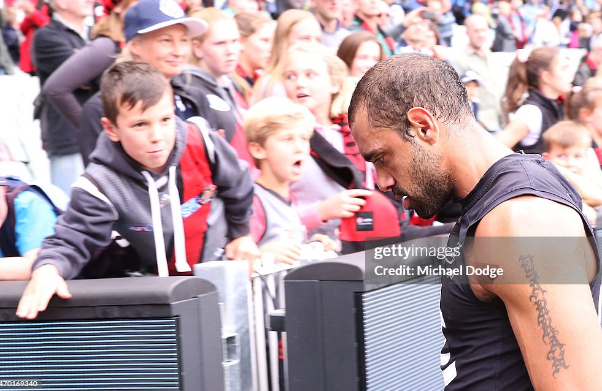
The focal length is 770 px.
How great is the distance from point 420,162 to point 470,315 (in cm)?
37

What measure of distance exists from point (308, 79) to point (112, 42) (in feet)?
3.79

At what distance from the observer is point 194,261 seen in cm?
316

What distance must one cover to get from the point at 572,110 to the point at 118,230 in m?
3.86

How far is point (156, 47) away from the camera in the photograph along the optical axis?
397 centimetres

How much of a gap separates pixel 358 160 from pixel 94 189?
1.84m

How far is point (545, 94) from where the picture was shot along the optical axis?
590 cm

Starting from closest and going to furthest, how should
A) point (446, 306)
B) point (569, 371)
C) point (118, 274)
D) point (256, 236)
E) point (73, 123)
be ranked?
point (569, 371) < point (446, 306) < point (118, 274) < point (256, 236) < point (73, 123)

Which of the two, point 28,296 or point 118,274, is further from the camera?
point 118,274

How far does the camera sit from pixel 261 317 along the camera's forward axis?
2.53 metres

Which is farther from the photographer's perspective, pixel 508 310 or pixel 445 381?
pixel 445 381

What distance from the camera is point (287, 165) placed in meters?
3.86

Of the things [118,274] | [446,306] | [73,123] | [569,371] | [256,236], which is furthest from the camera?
[73,123]

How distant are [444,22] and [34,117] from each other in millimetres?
7975

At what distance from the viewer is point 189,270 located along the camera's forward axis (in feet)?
10.1

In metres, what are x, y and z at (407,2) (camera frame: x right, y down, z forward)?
(1.74, -3.16, 12.49)

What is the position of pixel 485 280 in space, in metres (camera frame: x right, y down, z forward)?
(0.40, 0.18, 1.65)

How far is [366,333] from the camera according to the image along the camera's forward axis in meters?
2.28

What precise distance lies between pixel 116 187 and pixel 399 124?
4.75ft

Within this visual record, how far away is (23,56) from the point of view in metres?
6.10

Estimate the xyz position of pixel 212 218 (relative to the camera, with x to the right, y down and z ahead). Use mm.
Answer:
(-371, 97, 3215)

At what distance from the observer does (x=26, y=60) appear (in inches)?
240
